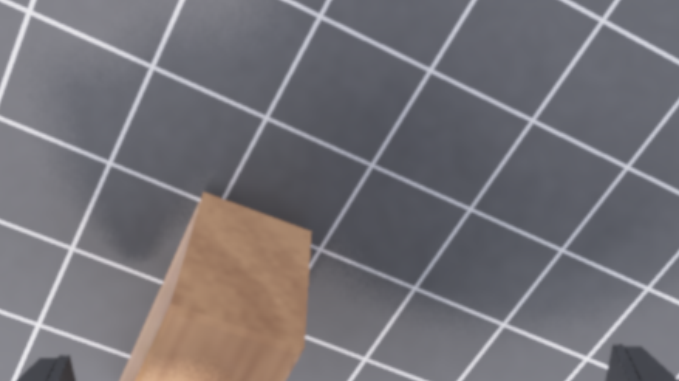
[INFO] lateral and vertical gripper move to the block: Left by 2 cm, up by 1 cm
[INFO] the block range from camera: 11 cm
